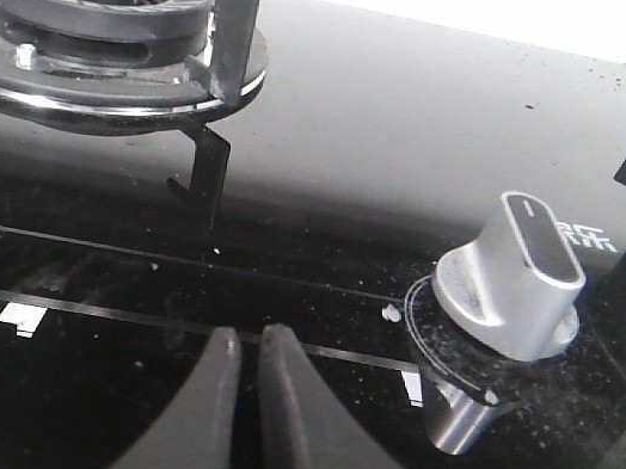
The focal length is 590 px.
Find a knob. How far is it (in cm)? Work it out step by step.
Position in the image: (509, 287)
Edge pixels: (471, 336), (565, 239)
Apparent size = √((565 − 471)² + (336 − 239)²) = 135 px
Real size ≈ 3.7 cm
Depth = focal length × real size ÷ apparent size = 590 × 3.7 ÷ 135 = 16.2 cm
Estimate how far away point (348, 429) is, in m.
0.078
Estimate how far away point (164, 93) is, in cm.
26.1
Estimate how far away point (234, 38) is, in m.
0.250
